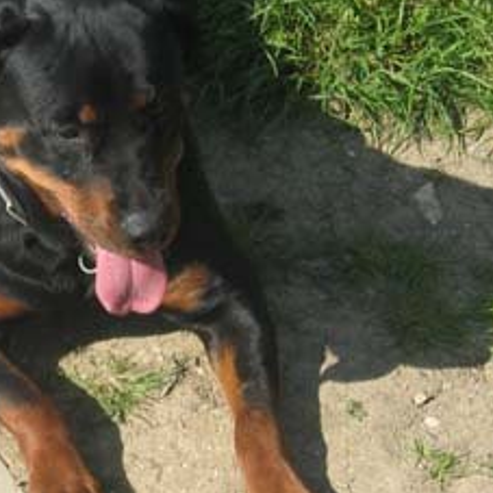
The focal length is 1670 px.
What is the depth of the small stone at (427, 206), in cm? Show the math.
Endpoints: (420, 186), (439, 224)
Actual size ≈ 11.4 cm
Size in pixels = √((439 − 420)² + (224 − 186)²) = 42 px
Distance from the camera = focal length × actual size ÷ size in pixels = 1670 × 11.4 ÷ 42 = 453.3 cm
